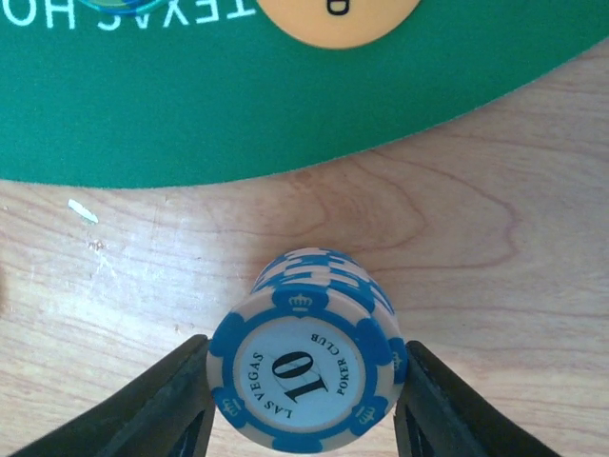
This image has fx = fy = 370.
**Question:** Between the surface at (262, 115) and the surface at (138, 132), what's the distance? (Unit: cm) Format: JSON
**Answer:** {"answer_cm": 3.6}

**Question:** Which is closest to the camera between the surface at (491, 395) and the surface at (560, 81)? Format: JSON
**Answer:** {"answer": "surface at (560, 81)"}

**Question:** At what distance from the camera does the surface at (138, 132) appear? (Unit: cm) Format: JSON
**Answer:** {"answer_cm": 10.6}

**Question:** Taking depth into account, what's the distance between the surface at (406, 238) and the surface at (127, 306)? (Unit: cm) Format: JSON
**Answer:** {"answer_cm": 9.1}

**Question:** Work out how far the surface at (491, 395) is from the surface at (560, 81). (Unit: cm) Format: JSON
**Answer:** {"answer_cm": 9.9}

